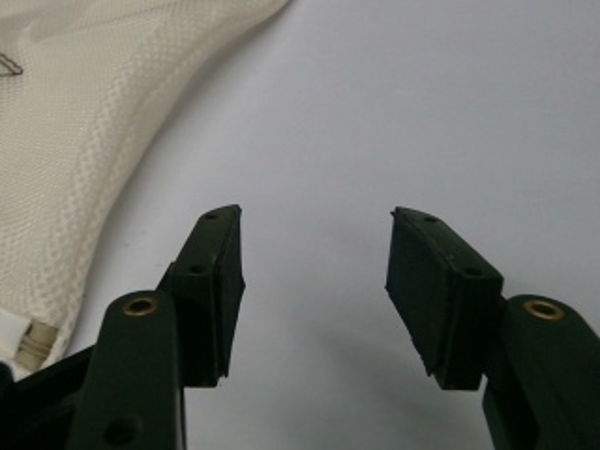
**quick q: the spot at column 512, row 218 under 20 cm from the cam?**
Yep

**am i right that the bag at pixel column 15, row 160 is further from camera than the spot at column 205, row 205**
Yep

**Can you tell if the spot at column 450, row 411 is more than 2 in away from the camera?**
Yep

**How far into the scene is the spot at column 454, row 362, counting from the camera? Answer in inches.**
3.0 in

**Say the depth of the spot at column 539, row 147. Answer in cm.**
16.5 cm

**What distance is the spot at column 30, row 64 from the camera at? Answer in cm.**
26.5 cm

